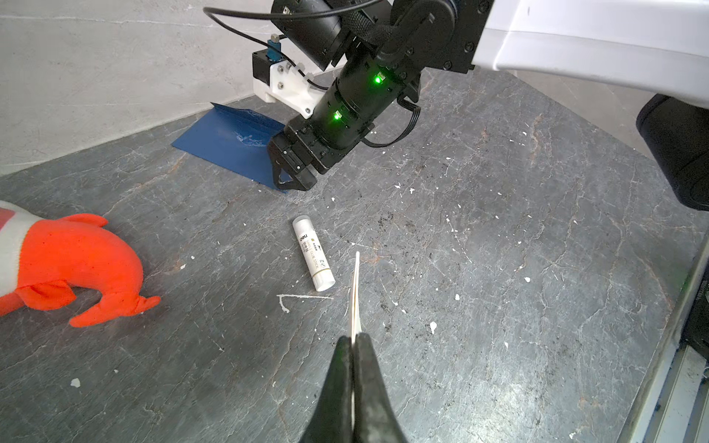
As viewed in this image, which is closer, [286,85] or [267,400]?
[267,400]

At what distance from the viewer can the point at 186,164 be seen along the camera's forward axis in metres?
0.401

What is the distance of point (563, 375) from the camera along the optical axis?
0.290 meters

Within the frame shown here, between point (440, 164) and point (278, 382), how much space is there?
393mm

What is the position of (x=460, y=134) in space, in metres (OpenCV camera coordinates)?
(0.218, -0.143, 0.507)

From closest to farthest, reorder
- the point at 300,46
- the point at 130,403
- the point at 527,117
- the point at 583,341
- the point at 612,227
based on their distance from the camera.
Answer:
the point at 300,46 → the point at 130,403 → the point at 583,341 → the point at 612,227 → the point at 527,117

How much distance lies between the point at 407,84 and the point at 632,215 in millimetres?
506

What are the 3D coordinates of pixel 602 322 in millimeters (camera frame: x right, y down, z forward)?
(329, 140, 328)

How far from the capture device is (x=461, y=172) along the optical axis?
450 millimetres

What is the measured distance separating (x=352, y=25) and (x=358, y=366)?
218 mm

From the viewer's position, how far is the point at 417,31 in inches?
6.82

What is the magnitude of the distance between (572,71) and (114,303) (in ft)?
1.451

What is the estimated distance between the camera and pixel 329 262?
0.336 meters

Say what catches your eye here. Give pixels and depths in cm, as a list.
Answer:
- veined grey stone counter (499, 268): 35.5 cm
- white cylindrical glue stick (313, 257): 31.2 cm

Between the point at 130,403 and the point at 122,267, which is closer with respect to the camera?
the point at 130,403

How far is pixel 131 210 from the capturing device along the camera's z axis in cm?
34.9

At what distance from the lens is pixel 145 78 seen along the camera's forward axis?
1.340 feet

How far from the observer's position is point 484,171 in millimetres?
456
